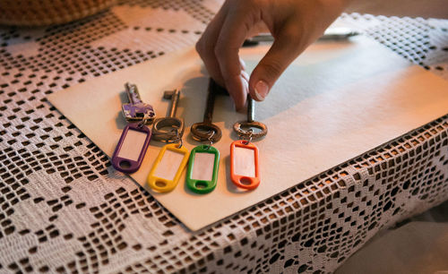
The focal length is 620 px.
Q1. Would you mind estimating how wide the key seen at column 207, row 124 is (millimetres)?
A1. 25 mm.

Q2. The key tag seen at column 202, row 168: how long?
Options: 29 mm | 16 mm | 9 mm | 52 mm
A2. 52 mm

Q3. From this photo, how wide is the key tag seen at column 202, row 168?
Options: 12 mm | 6 mm | 24 mm
A3. 24 mm

Q4. Determine the physical width of the silver key seen at column 169, row 121.
Options: 24 mm | 47 mm
A4. 24 mm

Q5. How far is the key tag seen at column 202, row 168 from where the picture was taken?
Options: 176 mm | 104 mm | 298 mm | 507 mm
A5. 507 mm

Q6. what depth is the key seen at column 207, row 124 at
Options: 847 mm | 551 mm
A6. 551 mm

Q7. open gripper how much for the purple key tag seen at column 131, row 148?
Options: 25 mm | 14 mm
A7. 25 mm

Q8. What would you say the width of the yellow key tag seen at column 168, row 167 is?
Options: 49 mm | 6 mm | 24 mm | 12 mm
A8. 24 mm

